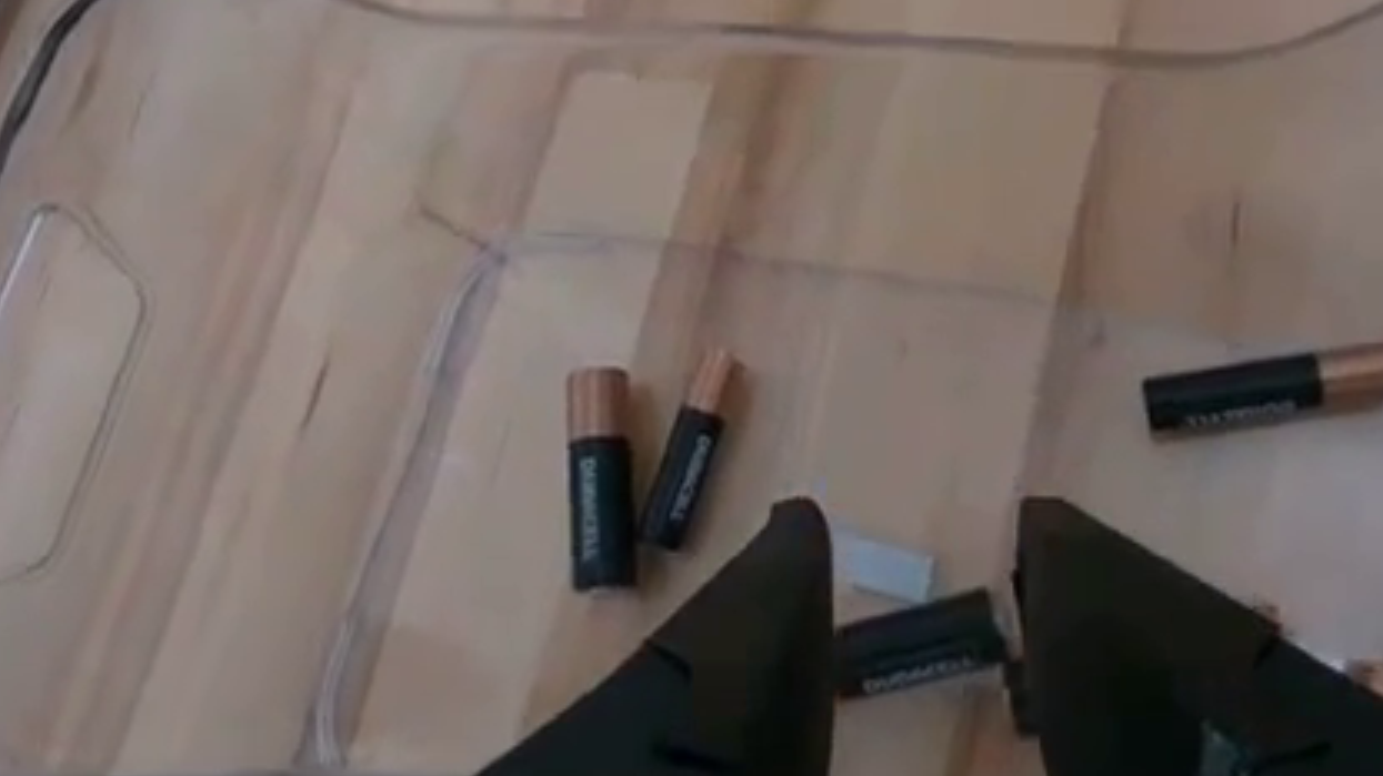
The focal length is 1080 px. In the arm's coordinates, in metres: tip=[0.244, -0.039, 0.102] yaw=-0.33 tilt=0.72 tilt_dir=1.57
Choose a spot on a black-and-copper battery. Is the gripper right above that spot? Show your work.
Black-and-copper battery: pixel (1344, 378)
Going straight down, the gripper lands at: (1017, 638)
Error right in the image ≈ 0.062 m
Error up in the image ≈ 0.041 m
Image right, in the arm's axes = (cos(yaw), sin(yaw)) = (cos(-0.33), sin(-0.33)) = (0.946, -0.324)
Image up, in the arm's axes = (-sin(yaw), cos(yaw)) = (0.324, 0.946)
Move = error right × image right + error up × image up = 0.062 × (0.946, -0.324) + 0.041 × (0.324, 0.946) = (0.072, 0.019) m
Goal = tip + move = (0.244, -0.039) + (0.072, 0.019) = (0.316, -0.020) m
Length of the move = √(0.072² + 0.019²) = 0.074 m
Lined up (within 0.02 m)? 0.074 ≥ 0.02, so no
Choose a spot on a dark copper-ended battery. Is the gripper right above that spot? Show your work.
Dark copper-ended battery: pixel (701, 421)
Going straight down, the gripper lands at: (1017, 638)
Error right in the image ≈ -0.064 m
Error up in the image ≈ 0.047 m
Image right, in the arm's axes = (cos(yaw), sin(yaw)) = (cos(-0.33), sin(-0.33)) = (0.946, -0.324)
Image up, in the arm's axes = (-sin(yaw), cos(yaw)) = (0.324, 0.946)
Move = error right × image right + error up × image up = -0.064 × (0.946, -0.324) + 0.047 × (0.324, 0.946) = (-0.045, 0.065) m
Goal = tip + move = (0.244, -0.039) + (-0.045, 0.065) = (0.199, 0.026) m
Length of the move = √((-0.045)² + 0.065²) = 0.079 m
Lined up (within 0.02 m)? 0.079 ≥ 0.02, so no
